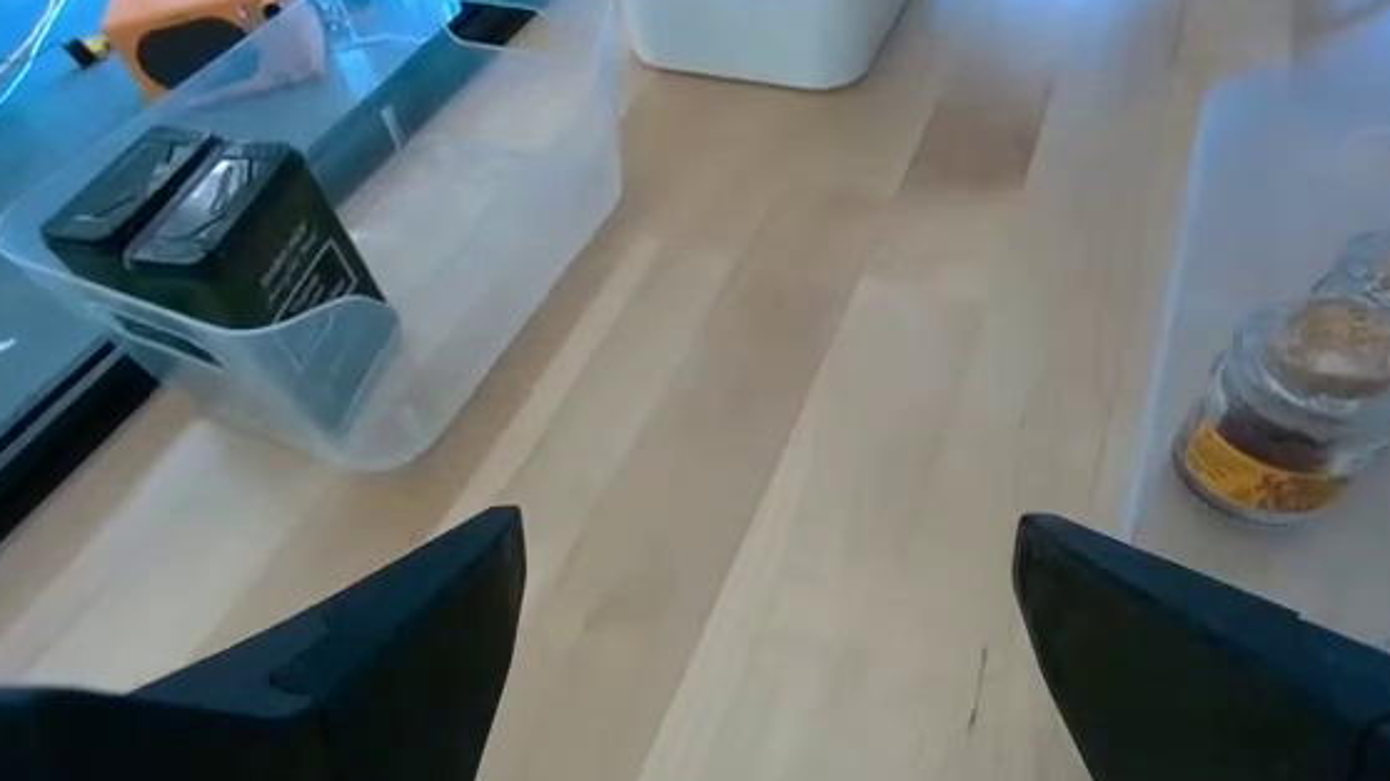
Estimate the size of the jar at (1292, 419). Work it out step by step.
Physical span ≈ 6.4 cm
Edges: (1230, 513), (1371, 302)
Span in pixels = √((1371 − 1230)² + (513 − 302)²) = 254 px
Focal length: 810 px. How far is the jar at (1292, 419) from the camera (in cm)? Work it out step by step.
Depth = focal length × physical span ÷ span in pixels = 810 × 6.4 ÷ 254 = 20.4 cm
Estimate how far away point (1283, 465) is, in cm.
20.4
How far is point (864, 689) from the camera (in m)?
0.22
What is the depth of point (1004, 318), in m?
0.29
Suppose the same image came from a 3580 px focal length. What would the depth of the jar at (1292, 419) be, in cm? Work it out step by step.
Depth = focal length × physical span ÷ span in pixels = 3580 × 6.4 ÷ 254 = 90.2 cm
